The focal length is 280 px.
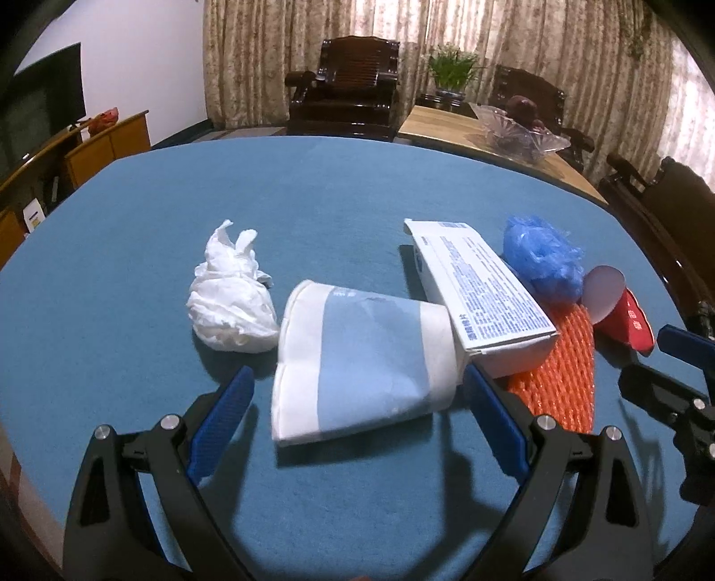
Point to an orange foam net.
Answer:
(561, 367)

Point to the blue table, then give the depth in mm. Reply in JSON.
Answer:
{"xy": [312, 201], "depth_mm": 264}

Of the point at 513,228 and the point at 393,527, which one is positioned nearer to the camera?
the point at 393,527

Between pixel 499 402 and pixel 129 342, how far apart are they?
21.6 cm

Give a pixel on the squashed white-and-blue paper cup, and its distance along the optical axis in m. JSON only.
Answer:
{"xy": [362, 362], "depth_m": 0.112}

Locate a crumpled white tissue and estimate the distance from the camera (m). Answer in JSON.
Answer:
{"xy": [231, 299], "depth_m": 0.126}

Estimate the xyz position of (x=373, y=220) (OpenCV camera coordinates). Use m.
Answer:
(0.012, -0.066, 0.246)

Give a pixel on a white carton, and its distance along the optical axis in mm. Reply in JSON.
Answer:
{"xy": [480, 298], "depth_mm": 135}

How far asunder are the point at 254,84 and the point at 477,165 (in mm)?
3056

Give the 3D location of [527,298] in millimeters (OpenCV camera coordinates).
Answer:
(93, 3, 131)

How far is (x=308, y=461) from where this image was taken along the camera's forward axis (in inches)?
4.28

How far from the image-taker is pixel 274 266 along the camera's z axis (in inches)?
7.75

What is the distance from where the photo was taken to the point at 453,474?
10.6 centimetres

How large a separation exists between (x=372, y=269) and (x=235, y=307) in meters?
0.107

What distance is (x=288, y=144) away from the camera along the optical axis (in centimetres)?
40.1

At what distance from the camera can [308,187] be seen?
286 mm

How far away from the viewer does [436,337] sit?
0.117 m

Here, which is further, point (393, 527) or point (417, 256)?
point (417, 256)

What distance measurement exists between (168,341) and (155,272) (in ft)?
0.264

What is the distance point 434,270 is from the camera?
0.508 feet

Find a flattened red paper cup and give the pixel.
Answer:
(620,317)

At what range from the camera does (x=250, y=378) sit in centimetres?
10.8

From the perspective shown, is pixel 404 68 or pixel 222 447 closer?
pixel 222 447
